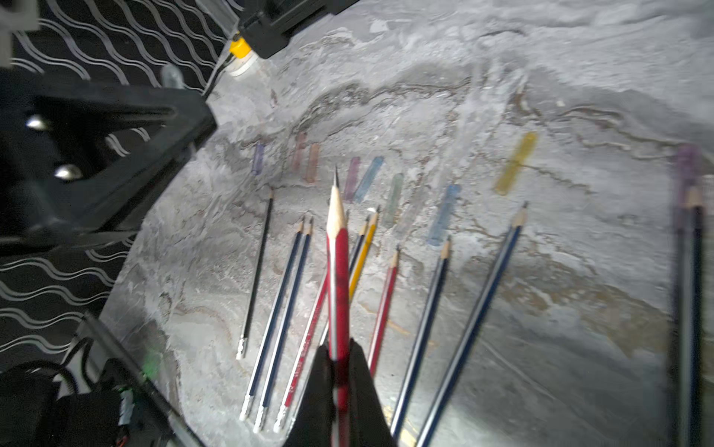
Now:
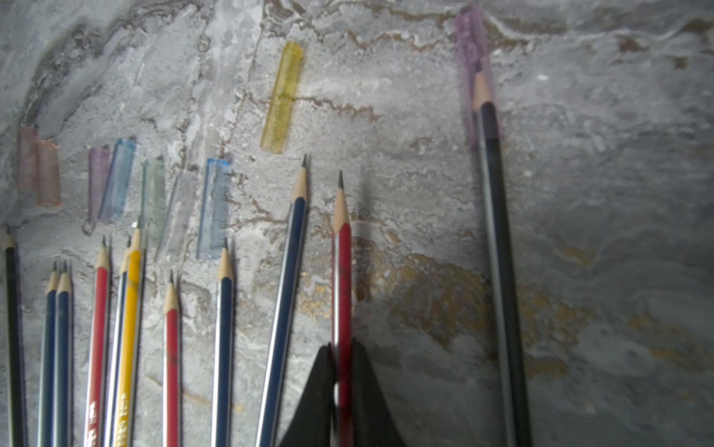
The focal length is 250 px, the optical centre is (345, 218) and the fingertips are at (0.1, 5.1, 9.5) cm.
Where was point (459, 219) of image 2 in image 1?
[654, 273]
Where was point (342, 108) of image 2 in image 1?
[562, 180]
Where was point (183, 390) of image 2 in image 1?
[387, 319]
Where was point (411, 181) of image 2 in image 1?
[615, 239]
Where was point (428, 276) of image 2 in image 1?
[619, 303]
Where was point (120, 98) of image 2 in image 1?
[376, 132]
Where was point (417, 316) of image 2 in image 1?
[605, 327]
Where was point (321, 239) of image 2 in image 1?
[526, 256]
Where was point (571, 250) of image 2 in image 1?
out of view
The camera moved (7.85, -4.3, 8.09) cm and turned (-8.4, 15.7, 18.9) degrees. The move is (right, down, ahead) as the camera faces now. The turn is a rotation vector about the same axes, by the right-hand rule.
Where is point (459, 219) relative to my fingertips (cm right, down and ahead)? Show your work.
In image 1: (654, 273)
Lens distortion: small
Corrected for the turn = (654, 273) rotated by (8.4, -15.7, -18.9) degrees = (520, 158)
Parallax in x = 520 - 459 = 61 px
Pixels from centre = 520 - 345 = 175 px
Depth = (focal length × move right - pixels from centre × move ahead) / parallax = (250 × 7.85 - 175 × 8.09) / 61 = (1962.5 - 1415.75) / 61 = 546.75 / 61 = 9.0 cm
Right of the camera = (x - centre x) × depth / focal length = (459 - 345) × 9.0 / 250 = 4.1 cm
Down from the camera = (y - centre y) × depth / focal length = (219 - 218) × 9.0 / 250 = 0.0 cm
From the fingertips = (right, down, depth) - fingertips = (4.1, 0.0, 9.0) - (0.1, 5.1, 9.5) = (4.0, -5.1, -0.5) cm
Between the fingers? no
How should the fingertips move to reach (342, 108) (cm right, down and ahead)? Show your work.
In image 1: (562, 180)
Lens distortion: small
Corrected for the turn = (562, 180) rotated by (8.4, -15.7, -18.9) degrees = (445, 100)
Parallax in x = 445 - 342 = 103 px
Pixels from centre = 445 - 345 = 100 px
Depth = (focal length × move right - pixels from centre × move ahead) / parallax = (250 × 7.85 - 100 × 8.09) / 103 = (1962.5 - 809) / 103 = 1153.5 / 103 = 11.2 cm
Right of the camera ≈ -0.1 cm
Down from the camera ≈ -4.6 cm
From the fingertips = (right, down, depth) - fingertips = (-0.1, -4.6, 11.2) - (0.1, 5.1, 9.5) = (-0.2, -9.7, 1.7) cm
Between the fingers? no
